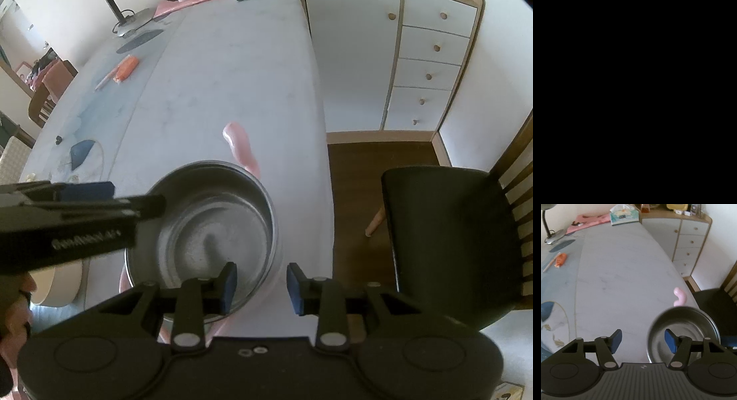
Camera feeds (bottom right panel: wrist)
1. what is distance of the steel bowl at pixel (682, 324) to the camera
~187 mm
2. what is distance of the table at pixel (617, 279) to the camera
~309 mm
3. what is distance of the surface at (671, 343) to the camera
~107 mm
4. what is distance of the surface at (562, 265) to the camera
~367 mm
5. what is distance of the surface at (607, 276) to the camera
~316 mm
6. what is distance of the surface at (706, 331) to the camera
~166 mm
